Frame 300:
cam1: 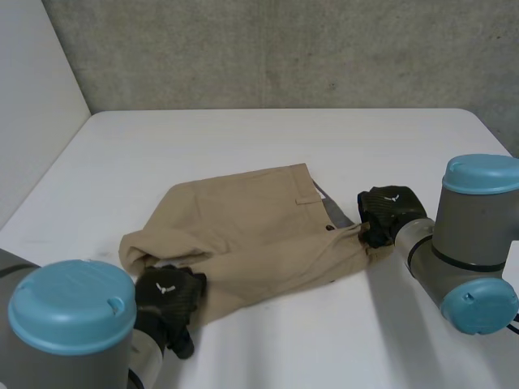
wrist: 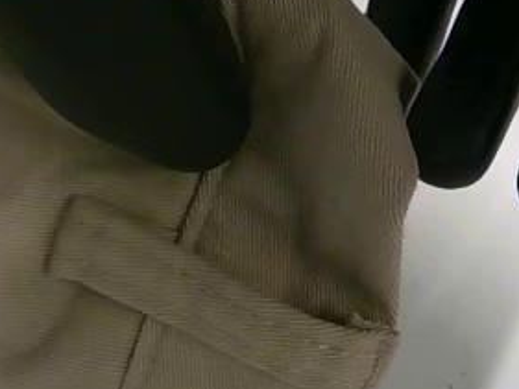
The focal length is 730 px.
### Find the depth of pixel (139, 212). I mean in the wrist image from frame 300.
11.9 centimetres

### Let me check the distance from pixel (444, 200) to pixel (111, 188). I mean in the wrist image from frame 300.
13.5 centimetres

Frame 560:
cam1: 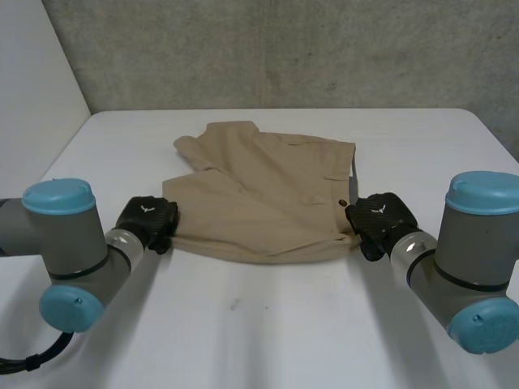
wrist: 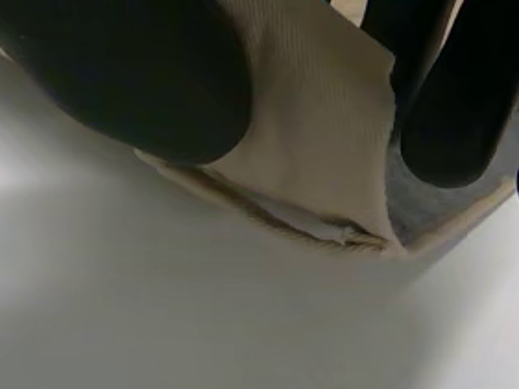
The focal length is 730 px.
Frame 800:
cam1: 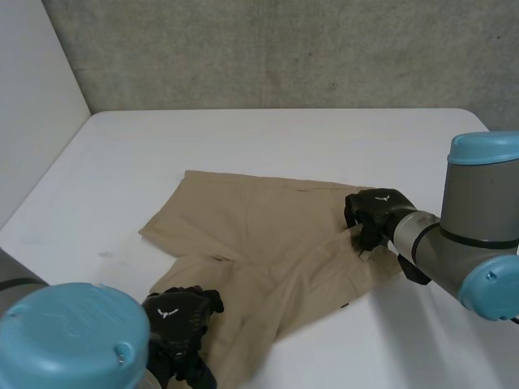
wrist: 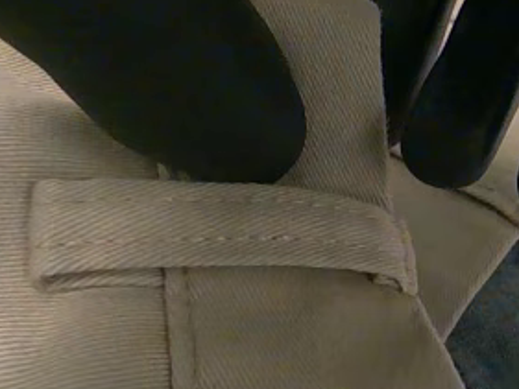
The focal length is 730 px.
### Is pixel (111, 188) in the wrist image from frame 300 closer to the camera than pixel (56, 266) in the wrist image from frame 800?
No

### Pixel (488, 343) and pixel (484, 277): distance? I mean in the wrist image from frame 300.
2.6 centimetres

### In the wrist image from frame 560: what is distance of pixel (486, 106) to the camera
11.9 centimetres

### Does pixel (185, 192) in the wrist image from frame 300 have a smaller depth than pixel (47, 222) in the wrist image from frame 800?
No

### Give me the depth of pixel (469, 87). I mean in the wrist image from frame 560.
11.9 centimetres

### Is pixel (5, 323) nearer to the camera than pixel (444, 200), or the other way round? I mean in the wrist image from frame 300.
Pixel (5, 323)

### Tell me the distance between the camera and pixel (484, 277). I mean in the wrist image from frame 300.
20.1 centimetres

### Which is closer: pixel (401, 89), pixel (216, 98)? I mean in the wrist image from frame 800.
Pixel (216, 98)

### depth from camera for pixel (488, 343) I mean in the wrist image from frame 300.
18.1 centimetres

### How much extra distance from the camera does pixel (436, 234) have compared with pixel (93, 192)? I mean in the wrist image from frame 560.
4.4 centimetres

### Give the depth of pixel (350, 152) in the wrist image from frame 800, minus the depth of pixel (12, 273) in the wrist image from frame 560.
-3.5 centimetres

